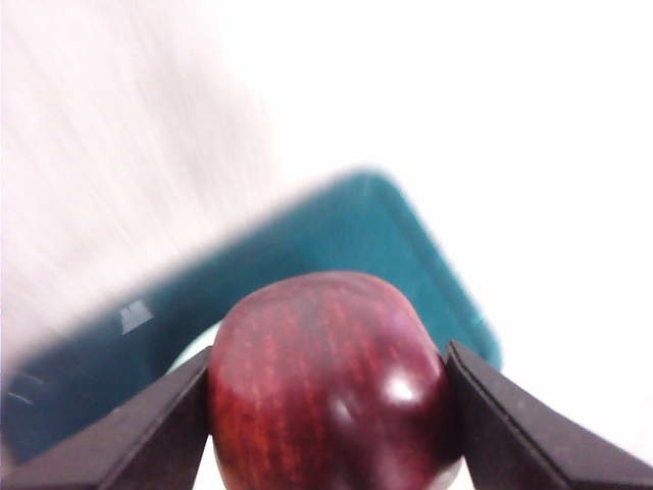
What depth would a depth sensor at the camera report for pixel (614,227)?
(1) 33.3 centimetres
(2) 67.4 centimetres
(1) 33.3 centimetres
How much distance separates the camera from pixel (629,277)?
(1) 32.7 centimetres
(2) 57.0 centimetres
(3) 18.8 centimetres
(1) 32.7 centimetres
Where along the depth axis is pixel (247,365), counting from the camera?
(1) 9.4 centimetres
(2) 5.3 centimetres
(1) 9.4 centimetres
